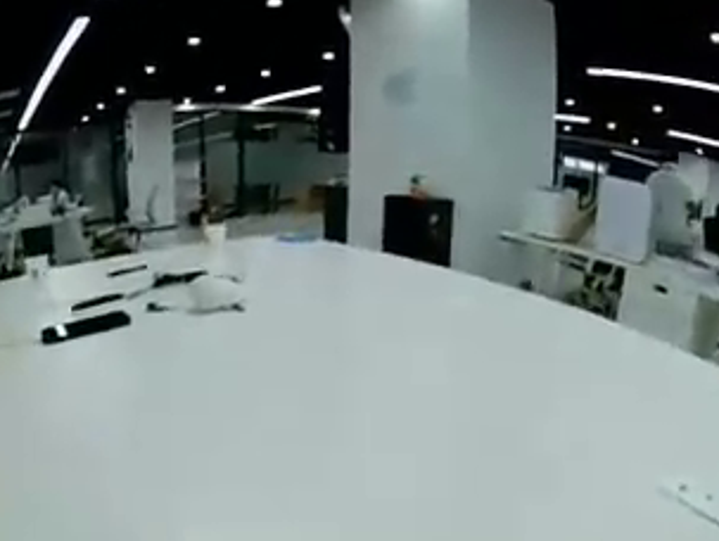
Operator: Depth comparison between the surface at (380, 316) and the surface at (340, 134): which is farther?
Robot: surface at (340, 134)
Operator: Is it the surface at (62, 214) or the surface at (371, 276) that's farther from the camera?
Robot: surface at (62, 214)
Operator: Is it the case that the surface at (366, 221) is closer to the camera than the surface at (110, 518)? (yes/no)
Robot: No.
Operator: Find the distance between the surface at (380, 316) and the surface at (62, 214). Measure in m. Digits only.
Robot: 4.40
